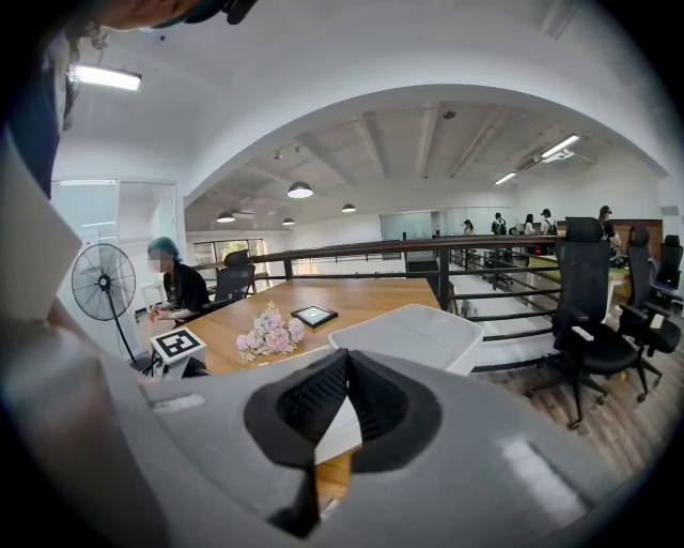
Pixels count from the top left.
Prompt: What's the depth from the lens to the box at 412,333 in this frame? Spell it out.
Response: One foot

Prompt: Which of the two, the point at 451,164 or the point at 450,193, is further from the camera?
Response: The point at 450,193

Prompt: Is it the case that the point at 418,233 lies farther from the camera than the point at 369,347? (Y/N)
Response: Y

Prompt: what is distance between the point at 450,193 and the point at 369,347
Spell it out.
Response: Nineteen feet

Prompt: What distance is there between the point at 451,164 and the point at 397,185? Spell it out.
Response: Six feet

